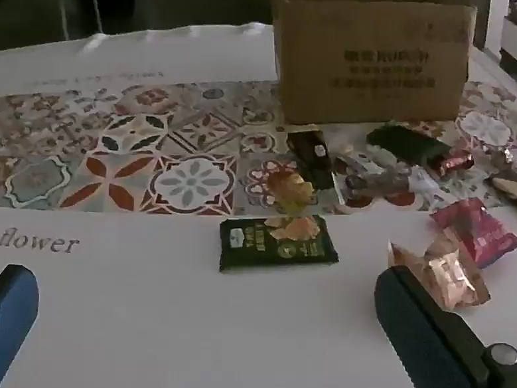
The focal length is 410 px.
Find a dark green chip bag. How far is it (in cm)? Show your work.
Location: (249, 242)
Edges: (221, 245), (329, 237)
Apparent size = sqrt((329 - 221)^2 + (245 - 237)^2) = 108 px
Actual size ≈ 8.9 cm
Distance from the camera = focal length * actual size / apparent size = 410 * 8.9 / 108 = 33.8 cm
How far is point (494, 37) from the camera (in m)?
2.23
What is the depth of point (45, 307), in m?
0.29
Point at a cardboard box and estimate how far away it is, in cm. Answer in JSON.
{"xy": [364, 47], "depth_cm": 41.1}
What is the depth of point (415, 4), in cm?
37.5
